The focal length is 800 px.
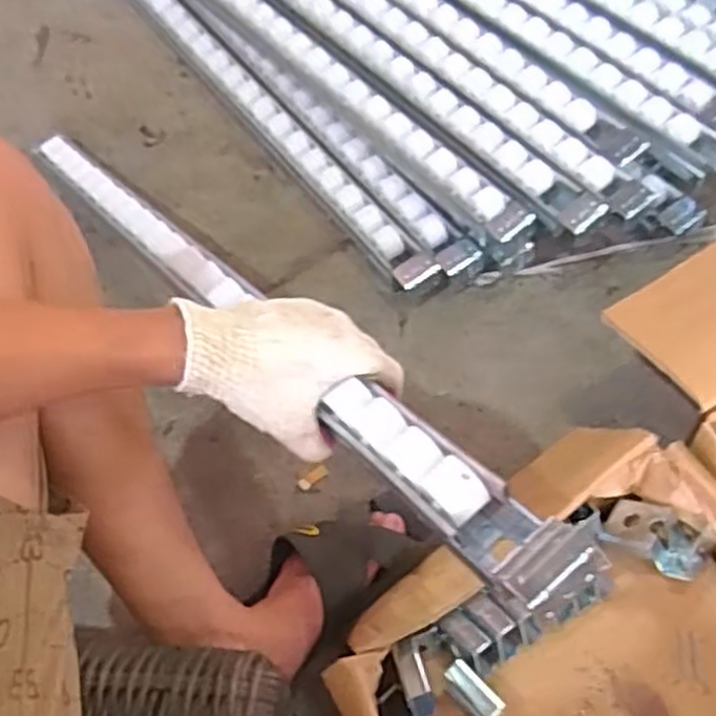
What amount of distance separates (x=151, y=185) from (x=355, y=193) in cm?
26.0

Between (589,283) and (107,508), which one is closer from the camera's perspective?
(107,508)

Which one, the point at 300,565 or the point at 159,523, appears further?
the point at 300,565

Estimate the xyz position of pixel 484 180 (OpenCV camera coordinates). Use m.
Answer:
(0.133, -0.182, 0.849)

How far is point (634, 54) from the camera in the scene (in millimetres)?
922

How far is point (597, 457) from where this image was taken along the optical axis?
660 millimetres

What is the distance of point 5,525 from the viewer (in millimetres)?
469

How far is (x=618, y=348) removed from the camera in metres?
0.82

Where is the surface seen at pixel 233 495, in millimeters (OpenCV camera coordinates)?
(-120, 135, 784)

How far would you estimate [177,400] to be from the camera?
0.83 m

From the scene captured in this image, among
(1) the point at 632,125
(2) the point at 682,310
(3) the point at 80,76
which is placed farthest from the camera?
(3) the point at 80,76

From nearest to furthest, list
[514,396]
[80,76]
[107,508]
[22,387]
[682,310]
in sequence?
1. [22,387]
2. [107,508]
3. [682,310]
4. [514,396]
5. [80,76]

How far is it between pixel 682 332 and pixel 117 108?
77.5 centimetres

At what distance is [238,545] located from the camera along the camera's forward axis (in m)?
0.76

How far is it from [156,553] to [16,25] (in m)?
0.95

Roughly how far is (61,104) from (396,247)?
21.26 inches

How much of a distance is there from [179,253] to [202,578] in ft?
0.93

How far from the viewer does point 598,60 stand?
0.92 metres

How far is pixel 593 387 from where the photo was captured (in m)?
0.80

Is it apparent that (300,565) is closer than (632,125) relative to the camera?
Yes

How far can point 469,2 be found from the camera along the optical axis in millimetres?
1002

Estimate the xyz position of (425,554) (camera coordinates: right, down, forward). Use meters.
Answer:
(0.058, 0.169, 0.671)

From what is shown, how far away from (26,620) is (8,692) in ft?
0.13
